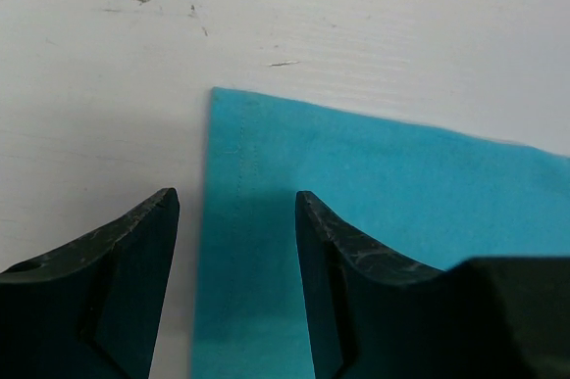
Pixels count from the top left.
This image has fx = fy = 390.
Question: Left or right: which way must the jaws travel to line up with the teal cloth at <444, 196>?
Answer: Going by the photo, right.

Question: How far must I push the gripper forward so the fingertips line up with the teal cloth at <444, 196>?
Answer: Estimated 0.012 metres.

